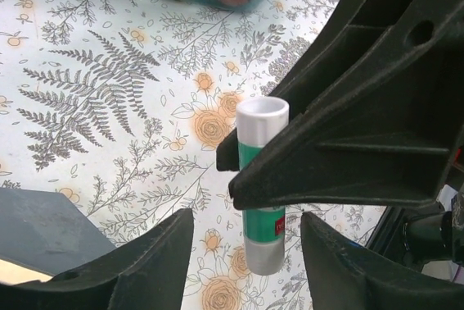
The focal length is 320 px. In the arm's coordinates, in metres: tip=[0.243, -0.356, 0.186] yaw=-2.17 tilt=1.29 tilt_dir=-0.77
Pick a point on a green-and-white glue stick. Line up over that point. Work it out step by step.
Green-and-white glue stick: at (261, 117)
Going straight down, the gripper lands at: (245, 217)
Error right in the picture ≈ -0.020 m (as if seen from straight overhead; perspective puts the point's pixel right of the landing spot)
Error up in the picture ≈ 0.023 m
Picture right, in the arm's axes = (cos(yaw), sin(yaw)) = (cos(-2.17), sin(-2.17)) = (-0.564, -0.826)
Picture up, in the arm's axes = (-sin(yaw), cos(yaw)) = (0.826, -0.564)
Move = error right · picture right + error up · picture up = -0.020 · (-0.564, -0.826) + 0.023 · (0.826, -0.564) = (0.030, 0.004) m
Goal = tip + move = (0.243, -0.356) + (0.030, 0.004) = (0.273, -0.352) m
Length of the move = √(0.030² + 0.004²) = 0.030 m
Lined up already (within 0.02 m)? 0.030 ≥ 0.02, so no
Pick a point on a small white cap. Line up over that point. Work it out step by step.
Small white cap: at (265, 257)
Going straight down, the gripper lands at: (245, 217)
Error right in the picture ≈ 0.009 m
Error up in the picture ≈ -0.018 m
Picture right, in the arm's axes = (cos(yaw), sin(yaw)) = (cos(-2.17), sin(-2.17)) = (-0.564, -0.826)
Picture up, in the arm's axes = (-sin(yaw), cos(yaw)) = (0.826, -0.564)
Move = error right · picture right + error up · picture up = 0.009 · (-0.564, -0.826) + (-0.018) · (0.826, -0.564) = (-0.020, 0.003) m
Goal = tip + move = (0.243, -0.356) + (-0.020, 0.003) = (0.223, -0.353) m
Length of the move = √((-0.020)² + 0.003²) = 0.02022 m
Lined up already (within 0.02 m)? 0.02022 ≥ 0.02, so no
